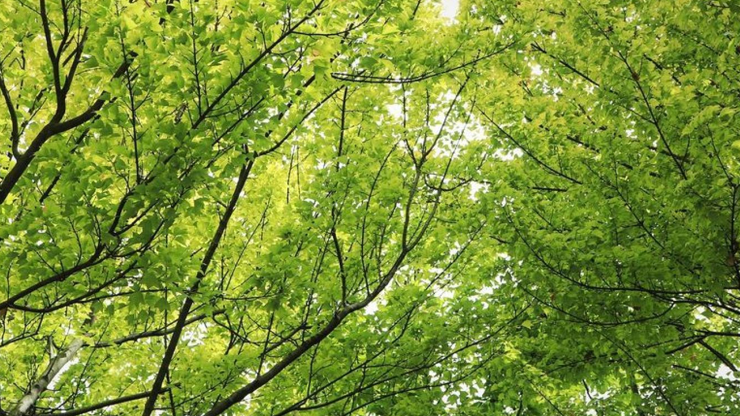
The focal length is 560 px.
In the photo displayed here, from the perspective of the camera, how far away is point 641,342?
15.9 feet

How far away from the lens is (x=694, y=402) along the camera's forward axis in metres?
4.57

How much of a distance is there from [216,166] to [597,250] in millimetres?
3339

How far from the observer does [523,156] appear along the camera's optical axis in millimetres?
6082

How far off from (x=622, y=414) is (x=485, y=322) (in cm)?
251

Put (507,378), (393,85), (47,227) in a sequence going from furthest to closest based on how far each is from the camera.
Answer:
1. (507,378)
2. (393,85)
3. (47,227)

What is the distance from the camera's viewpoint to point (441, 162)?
5.06 m

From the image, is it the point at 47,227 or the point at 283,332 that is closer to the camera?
the point at 47,227

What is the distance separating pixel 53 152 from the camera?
9.98 feet

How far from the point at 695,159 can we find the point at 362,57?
2.59m

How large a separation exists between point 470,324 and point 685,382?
6.10 feet

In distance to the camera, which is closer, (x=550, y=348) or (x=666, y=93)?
(x=666, y=93)

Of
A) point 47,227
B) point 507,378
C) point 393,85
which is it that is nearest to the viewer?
point 47,227

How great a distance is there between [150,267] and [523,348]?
3.89 m

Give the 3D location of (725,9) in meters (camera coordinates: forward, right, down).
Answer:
(4.31, 2.58, -1.44)

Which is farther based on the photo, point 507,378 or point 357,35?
point 507,378

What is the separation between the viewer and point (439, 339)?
4.92 metres

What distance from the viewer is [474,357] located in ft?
18.0

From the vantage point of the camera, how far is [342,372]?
4.79m

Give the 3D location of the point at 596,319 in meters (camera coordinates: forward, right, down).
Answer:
(5.03, 1.96, 0.98)

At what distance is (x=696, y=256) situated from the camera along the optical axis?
4.11 meters

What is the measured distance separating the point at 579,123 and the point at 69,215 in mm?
4732

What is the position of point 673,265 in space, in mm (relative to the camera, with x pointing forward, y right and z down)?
(4426, 2298, 444)
